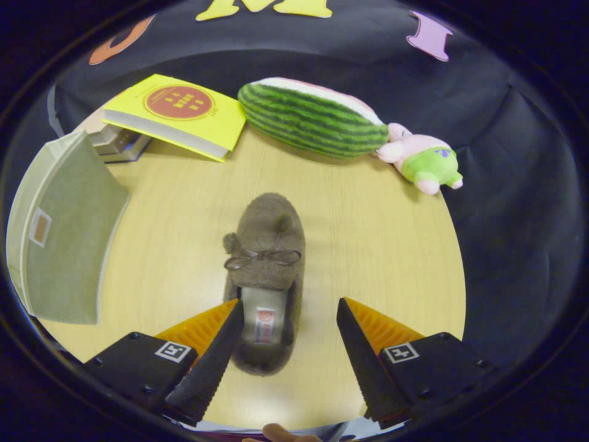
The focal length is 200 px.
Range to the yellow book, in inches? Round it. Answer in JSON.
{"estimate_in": 9}

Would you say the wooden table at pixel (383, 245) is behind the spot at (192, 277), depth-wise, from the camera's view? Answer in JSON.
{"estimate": true}

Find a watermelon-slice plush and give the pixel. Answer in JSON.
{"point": [313, 116]}

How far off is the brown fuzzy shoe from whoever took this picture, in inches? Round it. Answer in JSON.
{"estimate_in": 7}

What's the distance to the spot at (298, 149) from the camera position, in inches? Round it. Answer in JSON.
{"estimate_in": 14}

